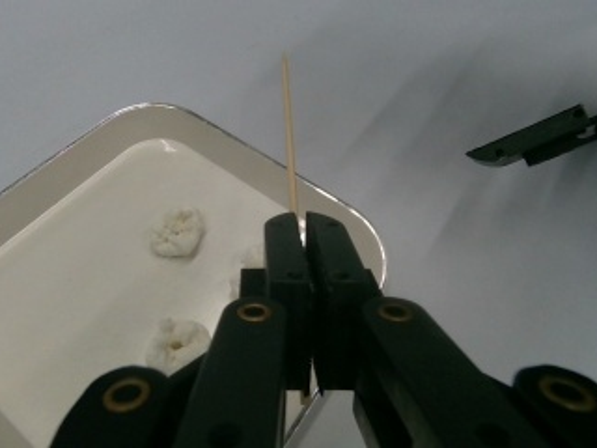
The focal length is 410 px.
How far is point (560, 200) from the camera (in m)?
0.206
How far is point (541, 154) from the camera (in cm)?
16.1
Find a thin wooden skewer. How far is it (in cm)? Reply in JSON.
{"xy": [284, 60], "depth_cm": 25.4}
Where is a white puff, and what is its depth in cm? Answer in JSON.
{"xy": [178, 232], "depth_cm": 17.7}
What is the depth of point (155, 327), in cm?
16.0
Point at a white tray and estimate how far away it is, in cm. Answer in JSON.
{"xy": [25, 307], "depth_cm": 16.2}
